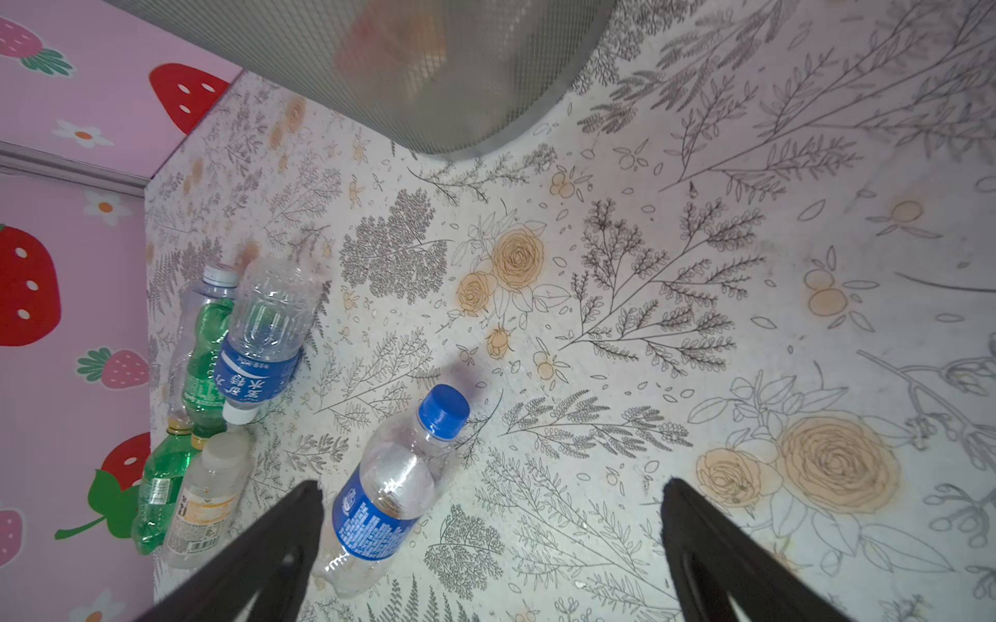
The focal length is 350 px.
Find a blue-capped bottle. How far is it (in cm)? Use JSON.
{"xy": [399, 480], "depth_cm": 21.8}
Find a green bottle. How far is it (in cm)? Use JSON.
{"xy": [171, 456], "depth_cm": 43.4}
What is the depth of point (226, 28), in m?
0.140
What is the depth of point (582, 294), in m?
0.213
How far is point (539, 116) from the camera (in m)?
0.230
